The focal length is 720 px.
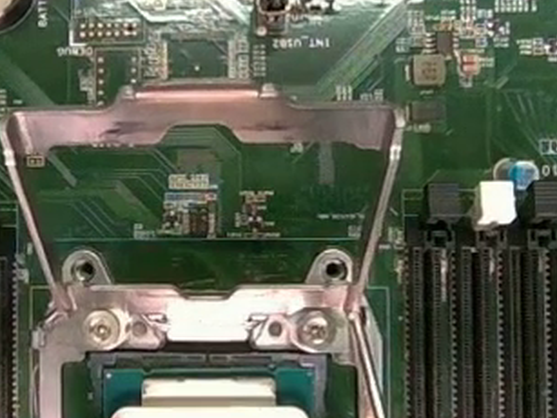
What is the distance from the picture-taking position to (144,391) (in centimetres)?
15.0

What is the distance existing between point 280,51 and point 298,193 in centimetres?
3.2

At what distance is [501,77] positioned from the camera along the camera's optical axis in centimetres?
16.7

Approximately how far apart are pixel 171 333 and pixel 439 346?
0.06 m

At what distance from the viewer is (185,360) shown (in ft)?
0.51

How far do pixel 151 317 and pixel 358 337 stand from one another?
0.145 ft

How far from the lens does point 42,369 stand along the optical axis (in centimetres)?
15.6

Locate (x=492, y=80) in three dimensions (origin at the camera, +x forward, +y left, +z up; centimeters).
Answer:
(16.7, -4.7, 2.9)

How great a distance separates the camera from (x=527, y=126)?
0.17 metres

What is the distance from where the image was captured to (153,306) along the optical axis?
15.3 cm

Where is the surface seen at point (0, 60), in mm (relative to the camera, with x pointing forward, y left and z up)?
(158, 64, 34)

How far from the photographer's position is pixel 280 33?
16.3cm

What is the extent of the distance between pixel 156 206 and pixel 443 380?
0.07 m

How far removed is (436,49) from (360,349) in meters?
0.07

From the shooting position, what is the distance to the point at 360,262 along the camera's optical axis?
0.16 m

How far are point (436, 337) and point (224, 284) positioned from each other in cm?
4.7

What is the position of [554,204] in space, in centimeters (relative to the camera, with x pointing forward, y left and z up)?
(14.8, -5.3, 0.1)

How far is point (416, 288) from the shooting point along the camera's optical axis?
0.534ft
